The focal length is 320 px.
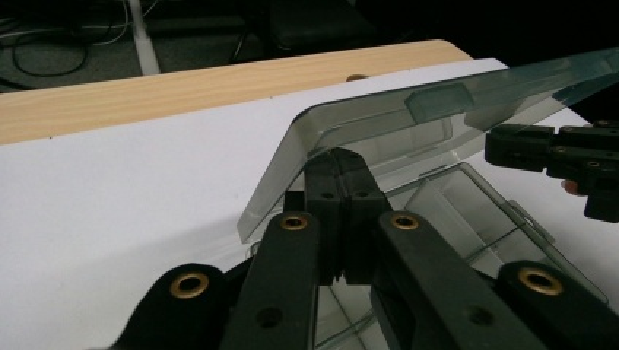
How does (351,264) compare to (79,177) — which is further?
(79,177)

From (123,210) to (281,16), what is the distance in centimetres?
85.0

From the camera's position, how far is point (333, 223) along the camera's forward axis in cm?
8.2

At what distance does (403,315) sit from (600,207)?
0.206 m

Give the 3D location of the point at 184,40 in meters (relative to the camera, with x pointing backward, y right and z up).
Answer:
(-1.473, -0.578, 0.630)

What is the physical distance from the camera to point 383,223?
0.074 meters

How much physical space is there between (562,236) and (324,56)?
13.75 inches

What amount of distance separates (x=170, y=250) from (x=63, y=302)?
0.063 meters

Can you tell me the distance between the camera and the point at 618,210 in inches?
7.49

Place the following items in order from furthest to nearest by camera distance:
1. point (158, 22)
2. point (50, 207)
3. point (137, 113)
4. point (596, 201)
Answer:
point (158, 22) → point (137, 113) → point (50, 207) → point (596, 201)

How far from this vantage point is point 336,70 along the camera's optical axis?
1.417ft

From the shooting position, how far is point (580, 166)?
0.625 feet

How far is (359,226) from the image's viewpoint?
3.20 inches

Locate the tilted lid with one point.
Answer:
(409, 124)

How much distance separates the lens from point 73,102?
31.0 centimetres

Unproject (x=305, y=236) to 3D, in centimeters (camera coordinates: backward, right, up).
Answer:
(-6.9, 0.0, -1.4)

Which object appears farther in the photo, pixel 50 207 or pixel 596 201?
pixel 50 207

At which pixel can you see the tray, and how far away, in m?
(467, 197), 0.250 m

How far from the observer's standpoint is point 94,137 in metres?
0.266
